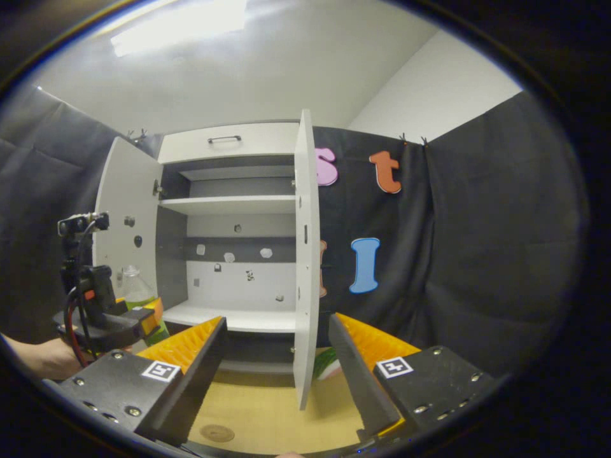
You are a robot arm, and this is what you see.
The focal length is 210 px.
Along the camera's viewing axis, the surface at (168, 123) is 70 inches out.
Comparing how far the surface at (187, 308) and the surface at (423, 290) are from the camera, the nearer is the surface at (187, 308).
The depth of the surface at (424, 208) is 41 inches.
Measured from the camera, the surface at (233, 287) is 32 inches away.
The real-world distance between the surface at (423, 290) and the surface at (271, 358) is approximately 37 inches.
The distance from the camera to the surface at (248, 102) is 71 inches.
